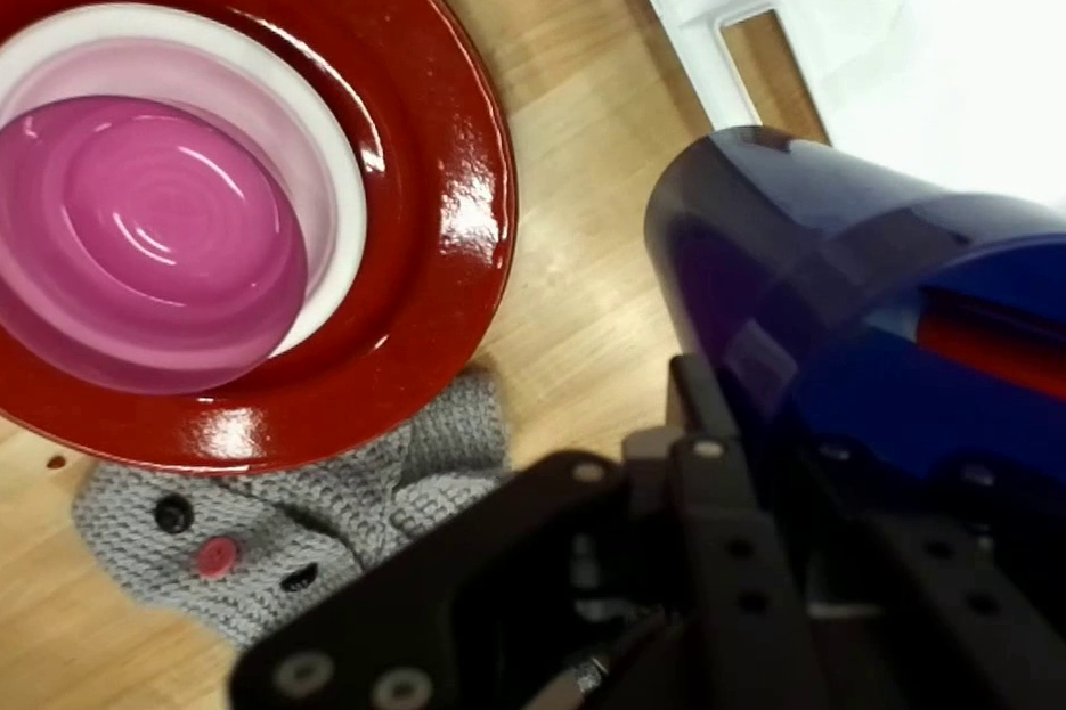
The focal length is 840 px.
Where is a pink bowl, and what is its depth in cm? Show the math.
Position in the image: (130, 228)
Edges: (57, 366), (206, 123)
Size in the image = sqrt((206 - 57)^2 + (366 - 123)^2) = 285 px
True size ≈ 11.2 cm
Distance from the camera = focal length * true size / size in the image = 840 * 11.2 / 285 = 33.0 cm
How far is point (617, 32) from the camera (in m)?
0.343
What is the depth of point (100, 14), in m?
0.298
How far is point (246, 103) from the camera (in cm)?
32.2
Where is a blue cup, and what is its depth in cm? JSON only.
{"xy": [798, 236], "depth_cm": 16.8}
